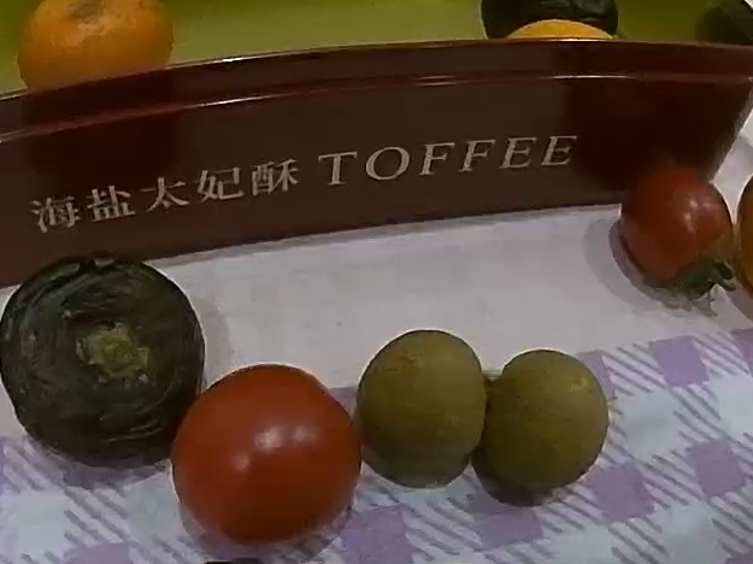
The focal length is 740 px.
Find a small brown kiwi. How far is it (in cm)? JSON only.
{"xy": [419, 395], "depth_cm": 12.7}
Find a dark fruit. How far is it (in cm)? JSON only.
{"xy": [98, 335], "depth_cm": 12.4}
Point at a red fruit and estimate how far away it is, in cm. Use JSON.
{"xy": [265, 466], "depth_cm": 11.5}
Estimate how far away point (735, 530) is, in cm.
13.6
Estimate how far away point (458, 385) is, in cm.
12.8
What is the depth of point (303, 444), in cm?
11.7
